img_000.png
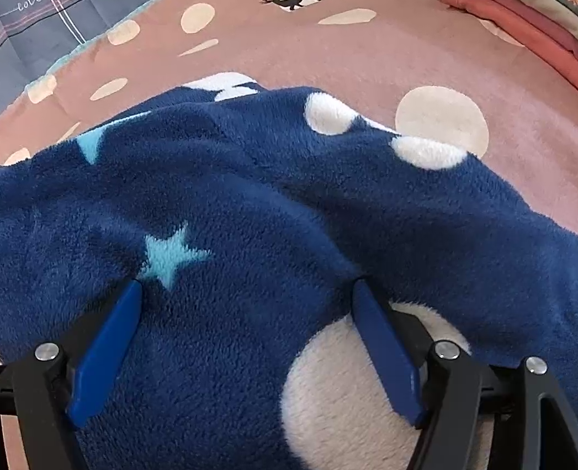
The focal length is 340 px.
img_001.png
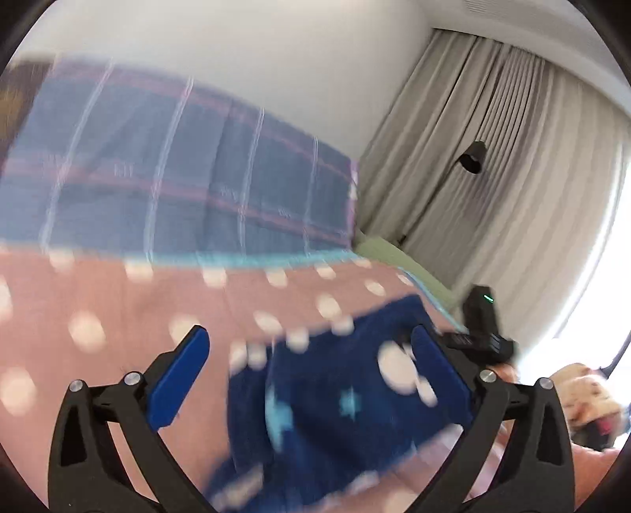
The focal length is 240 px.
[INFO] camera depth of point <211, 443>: 8.0 in
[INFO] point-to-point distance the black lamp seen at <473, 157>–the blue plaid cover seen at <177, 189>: 45.2 in
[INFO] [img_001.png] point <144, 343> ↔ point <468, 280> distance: 52.4 in
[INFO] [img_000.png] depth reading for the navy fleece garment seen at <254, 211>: 4.7 in
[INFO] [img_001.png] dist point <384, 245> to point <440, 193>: 16.9 in
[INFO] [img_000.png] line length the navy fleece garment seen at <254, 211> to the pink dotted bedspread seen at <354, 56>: 8.3 in
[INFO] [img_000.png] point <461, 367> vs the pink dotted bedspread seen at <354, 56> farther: the pink dotted bedspread seen at <354, 56>
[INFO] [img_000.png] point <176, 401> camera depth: 3.6 in
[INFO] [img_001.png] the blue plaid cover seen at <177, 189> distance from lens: 23.7 in
